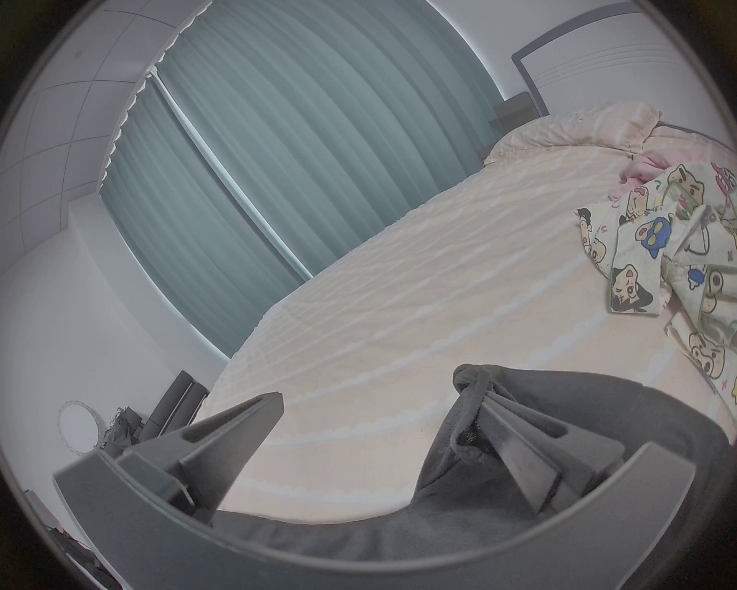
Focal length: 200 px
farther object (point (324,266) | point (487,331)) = Point (324,266).
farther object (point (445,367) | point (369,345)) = Point (369,345).
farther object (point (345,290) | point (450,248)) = Point (345,290).
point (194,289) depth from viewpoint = 61 inches.
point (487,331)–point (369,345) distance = 7 inches.
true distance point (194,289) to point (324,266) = 54 inches.
